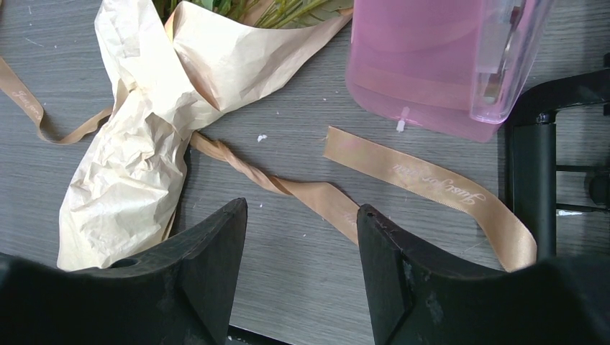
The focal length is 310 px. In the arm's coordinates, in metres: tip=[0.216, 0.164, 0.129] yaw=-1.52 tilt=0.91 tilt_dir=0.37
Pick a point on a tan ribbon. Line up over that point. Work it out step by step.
Tan ribbon: pixel (373, 159)
Going straight down, the gripper lands at: (357, 189)
Gap right in the image ≈ 0.013 m
Gap up in the image ≈ 0.024 m
Image right, in the arm's axes = (cos(yaw), sin(yaw)) = (cos(-1.52), sin(-1.52)) = (0.051, -0.999)
Image up, in the arm's axes = (-sin(yaw), cos(yaw)) = (0.999, 0.051)
Move = gap right × image right + gap up × image up = 0.013 × (0.051, -0.999) + 0.024 × (0.999, 0.051) = (0.025, -0.012) m
New position = tip + move = (0.216, 0.164) + (0.025, -0.012) = (0.241, 0.152) m
Length of the move = √(0.025² + (-0.012)²) = 0.028 m
Lined up before the move (within 0.02 m)? 0.028 ≥ 0.02, so no
